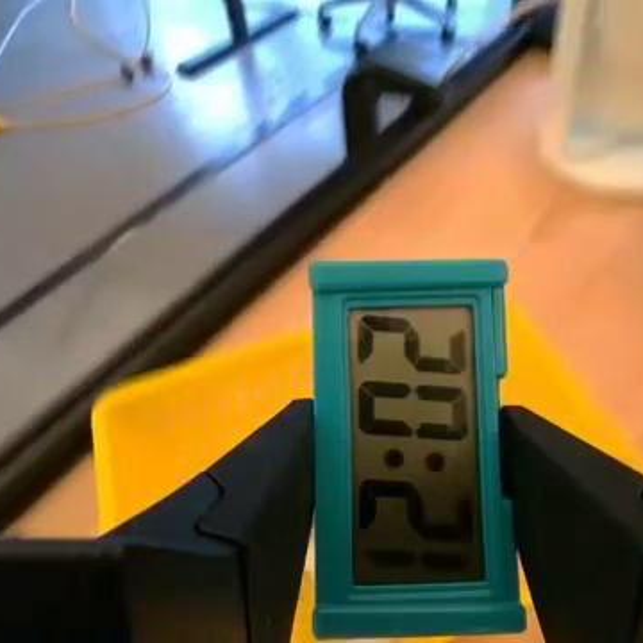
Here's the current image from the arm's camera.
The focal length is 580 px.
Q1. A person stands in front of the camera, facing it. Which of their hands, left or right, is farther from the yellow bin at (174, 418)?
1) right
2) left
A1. 2

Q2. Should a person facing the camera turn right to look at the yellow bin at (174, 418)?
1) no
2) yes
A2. 2

